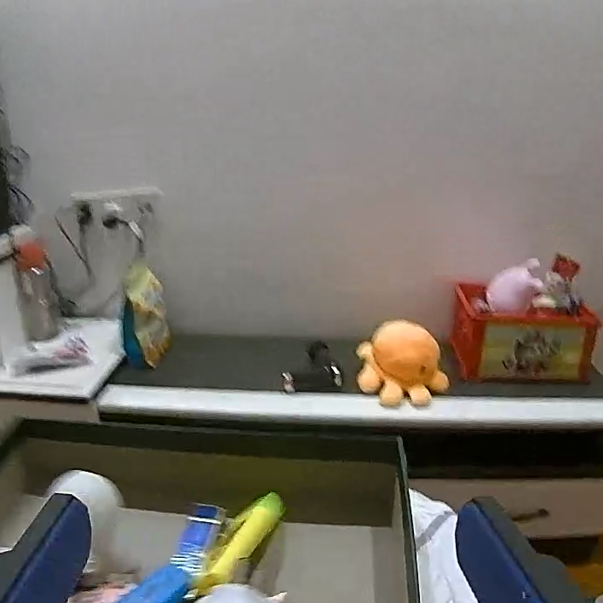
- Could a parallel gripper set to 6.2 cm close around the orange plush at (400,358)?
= no
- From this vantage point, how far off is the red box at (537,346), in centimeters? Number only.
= 106.0
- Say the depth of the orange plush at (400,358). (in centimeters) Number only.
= 103.2
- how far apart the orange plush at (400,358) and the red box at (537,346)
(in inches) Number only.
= 13.2
